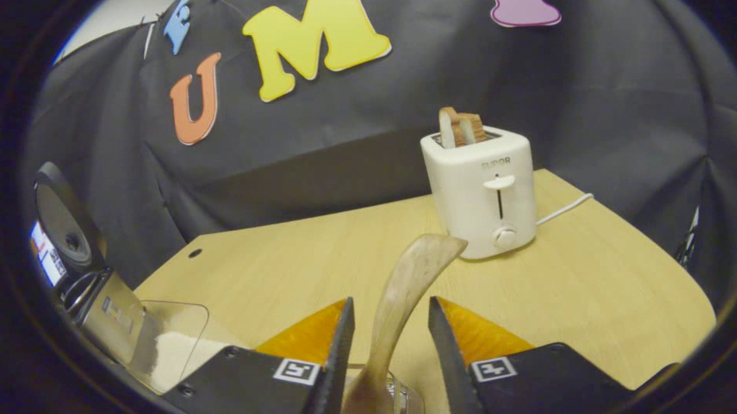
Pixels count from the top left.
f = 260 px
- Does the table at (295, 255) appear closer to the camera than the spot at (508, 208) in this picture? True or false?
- false
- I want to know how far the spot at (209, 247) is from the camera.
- 675 mm
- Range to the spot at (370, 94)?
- 473 mm
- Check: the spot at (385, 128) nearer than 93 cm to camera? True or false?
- true
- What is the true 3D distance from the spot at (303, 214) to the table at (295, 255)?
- 235 mm
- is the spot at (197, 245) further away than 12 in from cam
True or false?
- true
